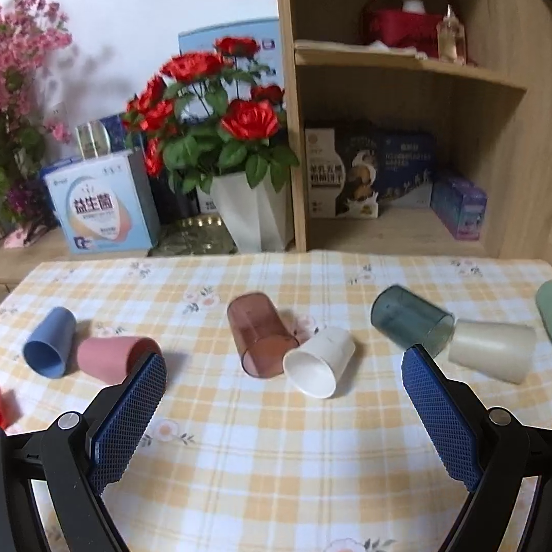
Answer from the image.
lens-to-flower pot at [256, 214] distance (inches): 22.3
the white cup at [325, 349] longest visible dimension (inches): 3.2
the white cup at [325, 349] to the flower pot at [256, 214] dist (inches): 12.5
